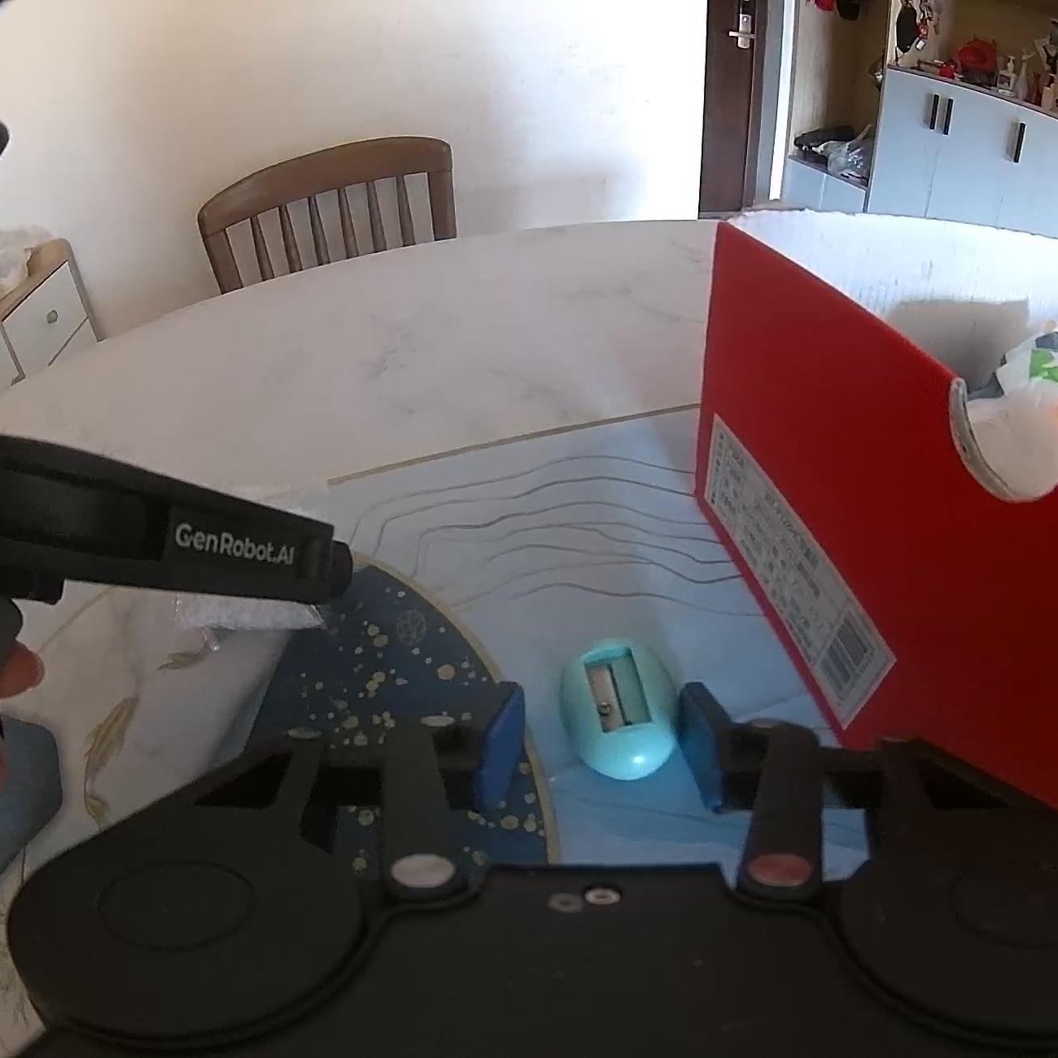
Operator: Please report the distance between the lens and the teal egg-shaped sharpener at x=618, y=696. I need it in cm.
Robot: approximately 13.8cm
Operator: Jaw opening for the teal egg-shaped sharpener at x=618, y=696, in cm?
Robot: approximately 2.8cm
